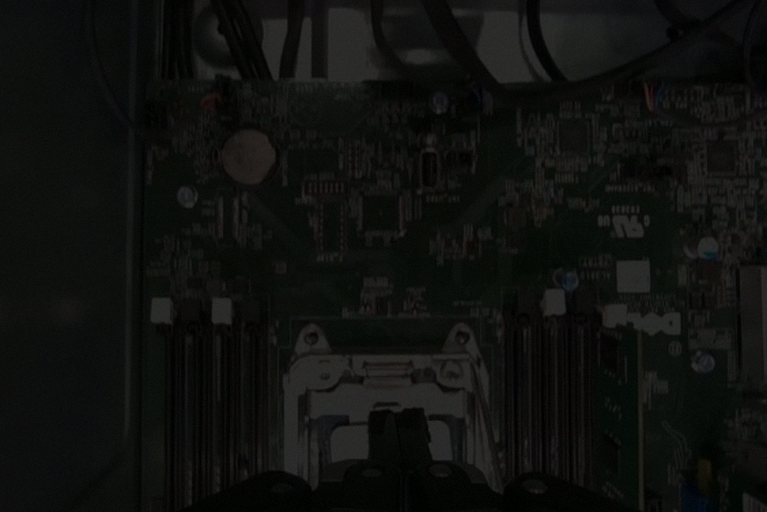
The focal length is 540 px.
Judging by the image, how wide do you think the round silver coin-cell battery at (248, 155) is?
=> Approx. 0.9 inches
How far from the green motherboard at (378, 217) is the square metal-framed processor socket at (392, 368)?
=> Approx. 2.2 inches
